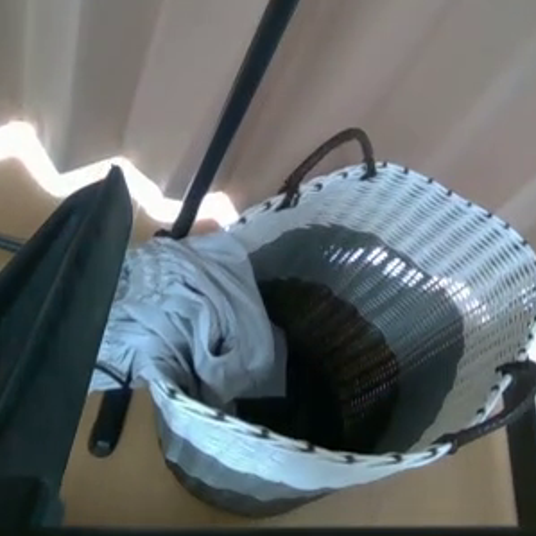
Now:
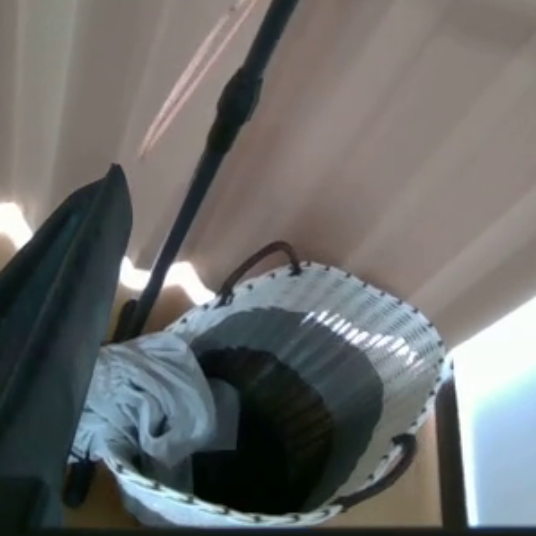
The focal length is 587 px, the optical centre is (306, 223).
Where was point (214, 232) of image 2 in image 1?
[253, 155]
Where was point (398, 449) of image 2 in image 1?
[509, 378]
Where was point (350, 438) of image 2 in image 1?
[426, 377]
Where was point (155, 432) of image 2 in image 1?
[213, 351]
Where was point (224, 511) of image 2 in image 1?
[308, 448]
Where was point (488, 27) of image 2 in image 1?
out of view
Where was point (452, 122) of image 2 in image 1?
out of view
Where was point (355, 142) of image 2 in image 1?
[432, 27]
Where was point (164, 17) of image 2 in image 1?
out of view
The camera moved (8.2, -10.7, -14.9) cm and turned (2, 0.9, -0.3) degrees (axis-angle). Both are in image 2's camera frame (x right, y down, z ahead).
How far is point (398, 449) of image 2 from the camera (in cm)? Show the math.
In image 1: (509, 378)
Lens distortion: small
With the camera's turn undone = (509, 378) rotated by (-2, -0.9, 0.3) degrees = (500, 400)
Disparity in x = 500 - 398 = 102 px
Pixels from centre = 500 - 306 = 194 px
Depth = (focal length * move right - pixels from centre * move ahead) / disparity = (587 * 8.2 - 194 * (-14.9)) / 102 = (4813.4 - (-2890.6)) / 102 = 7704 / 102 = 75.5 cm
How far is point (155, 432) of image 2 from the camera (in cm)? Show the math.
In image 1: (213, 351)
Lens distortion: small
With the camera's turn undone = (213, 351) rotated by (-2, -0.9, 0.3) degrees = (202, 372)
Disparity in y = 372 - 432 = -60 px
Pixels from centre = 372 - 223 = 149 px
Depth = (focal length * move down - pixels from centre * move ahead) / disparity = (587 * (-10.7) - 149 * (-14.9)) / (-60) = (-6280.9 - (-2220.1)) / (-60) = -4060.8 / (-60) = 67.7 cm
